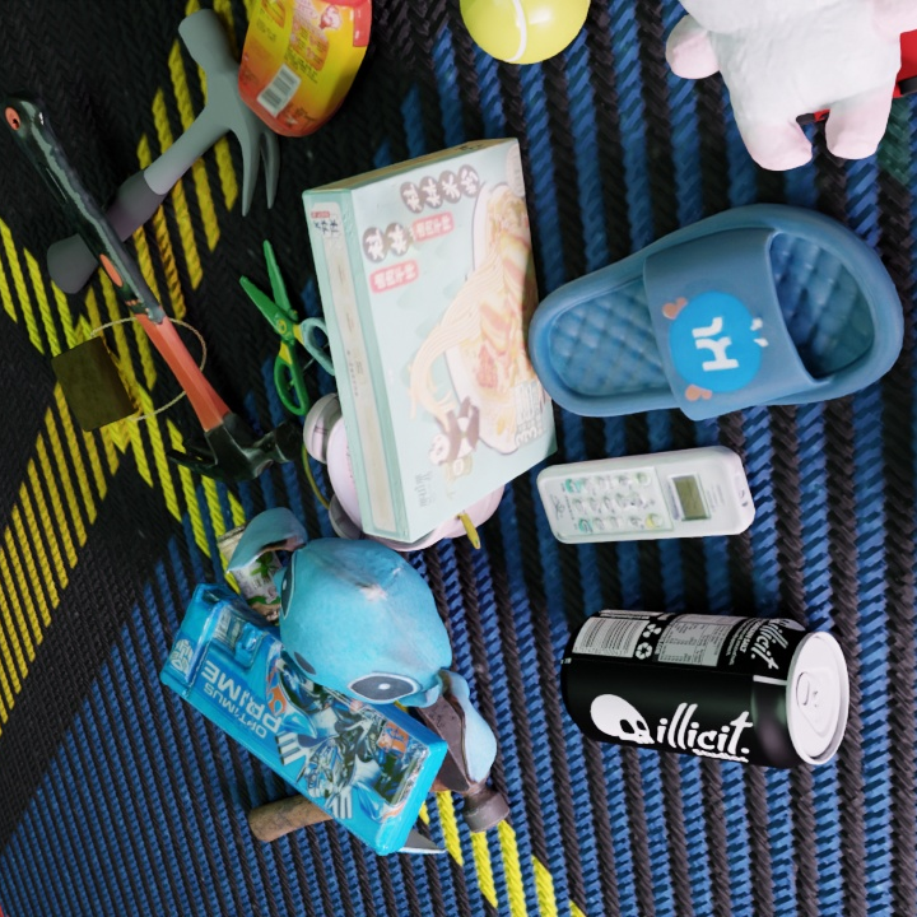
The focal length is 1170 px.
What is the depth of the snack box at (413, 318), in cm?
65.7
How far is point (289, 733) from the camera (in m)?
0.845
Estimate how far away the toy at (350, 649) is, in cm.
79.3
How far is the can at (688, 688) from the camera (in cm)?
66.9
